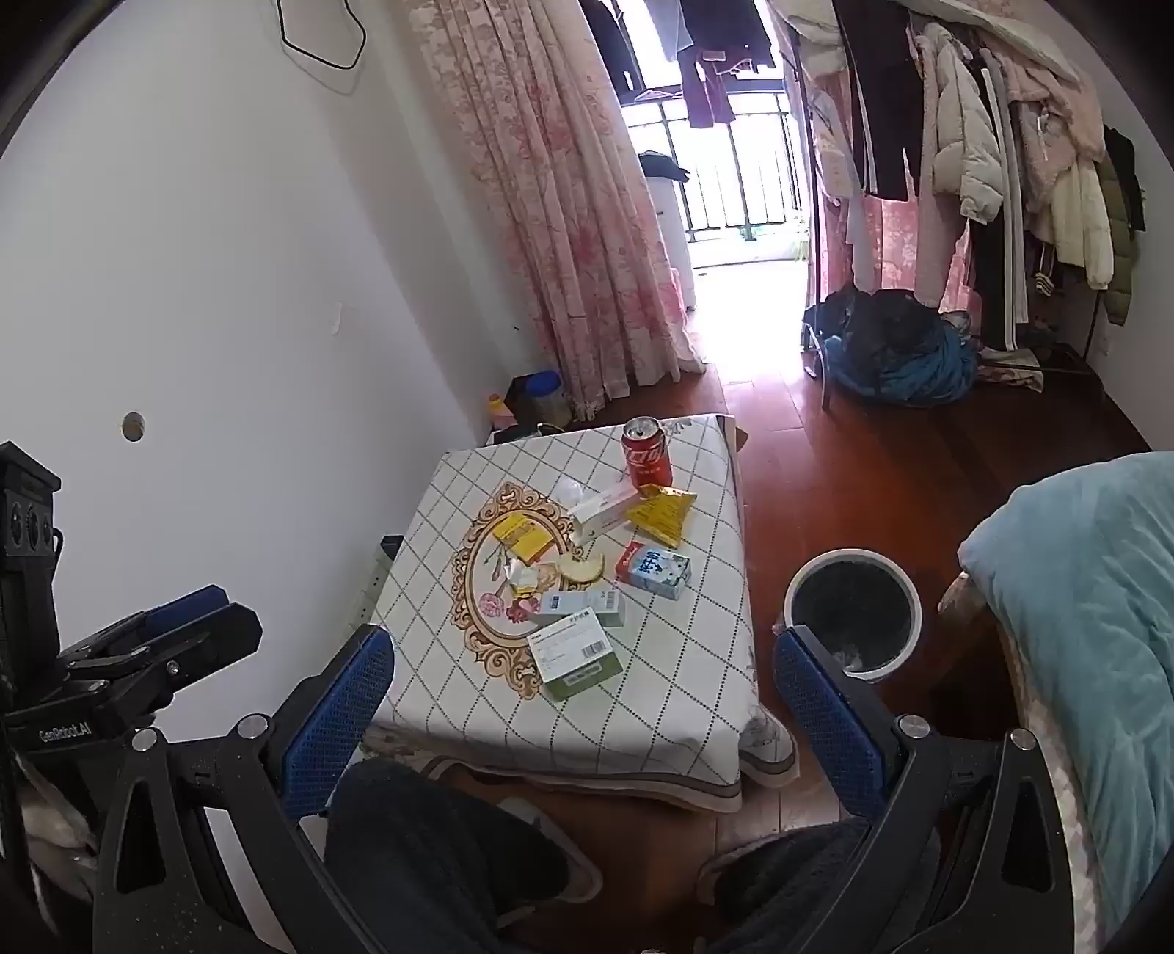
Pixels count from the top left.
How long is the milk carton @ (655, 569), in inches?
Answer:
3.5 inches, roughly.
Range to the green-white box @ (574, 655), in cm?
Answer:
Roughly 46.9 centimeters from the viewpoint.
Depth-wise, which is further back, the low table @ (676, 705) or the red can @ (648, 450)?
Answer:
The red can, by depth.
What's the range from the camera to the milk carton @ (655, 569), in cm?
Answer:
Close to 55.5 centimeters.
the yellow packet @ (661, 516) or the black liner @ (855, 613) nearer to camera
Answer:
The yellow packet is closer.
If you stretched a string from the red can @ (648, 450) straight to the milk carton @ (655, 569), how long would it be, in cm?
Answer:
Close to 16.9 centimeters.
